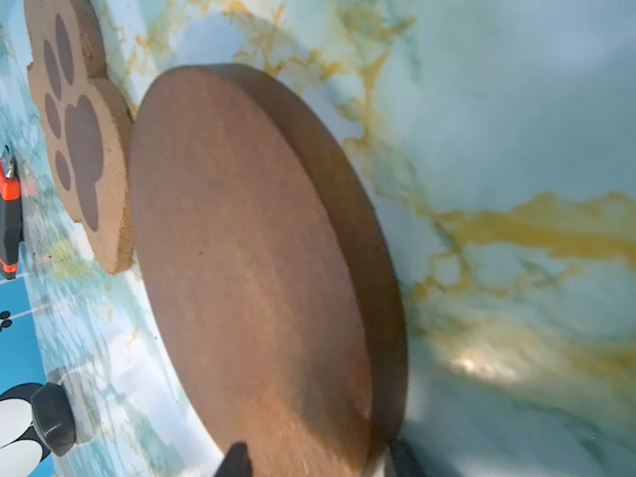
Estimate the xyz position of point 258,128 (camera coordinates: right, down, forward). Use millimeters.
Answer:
(-11, -21, 87)

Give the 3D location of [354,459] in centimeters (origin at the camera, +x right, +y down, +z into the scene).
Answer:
(0.7, 4.0, 9.1)

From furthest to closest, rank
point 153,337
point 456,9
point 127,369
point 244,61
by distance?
1. point 127,369
2. point 153,337
3. point 244,61
4. point 456,9

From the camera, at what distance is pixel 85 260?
27.1cm

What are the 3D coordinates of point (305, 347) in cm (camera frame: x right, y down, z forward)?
(-0.2, 2.0, 9.3)

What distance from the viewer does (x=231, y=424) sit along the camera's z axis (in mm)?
133

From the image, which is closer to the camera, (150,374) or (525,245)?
(525,245)

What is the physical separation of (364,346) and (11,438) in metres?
0.808

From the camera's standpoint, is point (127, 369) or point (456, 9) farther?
point (127, 369)

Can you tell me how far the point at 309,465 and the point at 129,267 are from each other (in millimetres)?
137

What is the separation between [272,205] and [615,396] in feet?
0.201

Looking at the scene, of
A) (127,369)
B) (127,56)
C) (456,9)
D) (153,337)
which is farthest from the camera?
(127,369)

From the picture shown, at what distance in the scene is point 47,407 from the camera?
1.534 feet

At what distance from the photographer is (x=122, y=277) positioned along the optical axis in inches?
8.65

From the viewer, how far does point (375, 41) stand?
0.074 metres

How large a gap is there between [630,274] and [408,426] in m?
0.053

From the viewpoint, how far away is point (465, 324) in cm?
7.6

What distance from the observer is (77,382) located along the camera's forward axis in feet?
1.321

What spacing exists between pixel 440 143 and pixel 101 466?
0.453 m

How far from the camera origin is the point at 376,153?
8.0 centimetres

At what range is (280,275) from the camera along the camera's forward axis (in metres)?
0.094

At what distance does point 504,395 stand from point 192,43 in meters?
0.105
